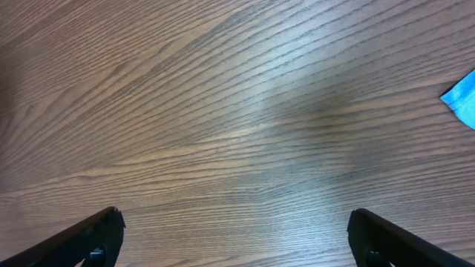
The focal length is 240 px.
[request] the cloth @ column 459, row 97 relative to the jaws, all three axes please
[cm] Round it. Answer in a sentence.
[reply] I'd say 19cm to the right, 1cm up and 13cm forward.
